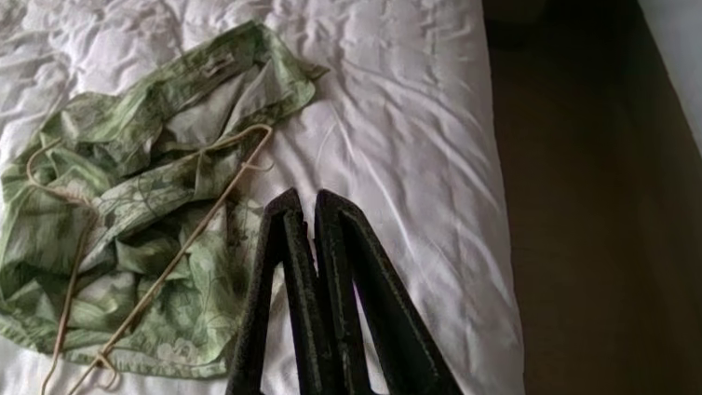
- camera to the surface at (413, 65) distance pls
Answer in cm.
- Looking through the camera, the surface at (413, 65) is about 91.6 centimeters away.
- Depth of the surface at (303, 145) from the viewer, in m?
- The distance from the camera to the surface at (303, 145) is 0.773 meters.
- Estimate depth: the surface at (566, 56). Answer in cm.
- From where the picture was taken, the surface at (566, 56) is about 204.3 centimeters away.
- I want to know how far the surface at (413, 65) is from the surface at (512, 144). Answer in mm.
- The 3D distance between the surface at (413, 65) and the surface at (512, 144) comes to 900 millimeters.
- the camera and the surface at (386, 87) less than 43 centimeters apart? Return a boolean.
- false
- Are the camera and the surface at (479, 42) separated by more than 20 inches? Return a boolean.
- true
